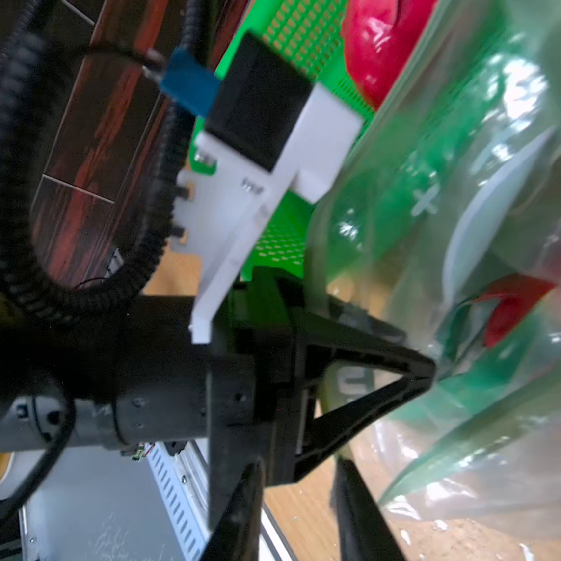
How far should the end effector advance along its axis to be level with the green basket at 299,25? Reply in plain English. 13.1 inches along the approach axis.
How far do I need to slide sideways to line up with the green basket at 299,25? Reply in plain English. Close to 0.2 inches to the right.
need the TCP aimed at the green basket at 299,25, camera frame up or down? Reply in plain English. Nudge it up.
